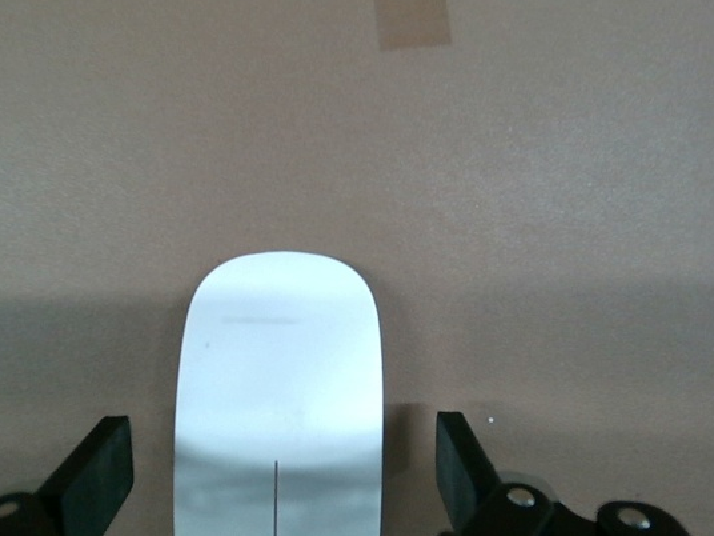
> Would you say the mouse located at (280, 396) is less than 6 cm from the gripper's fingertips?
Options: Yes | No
Yes
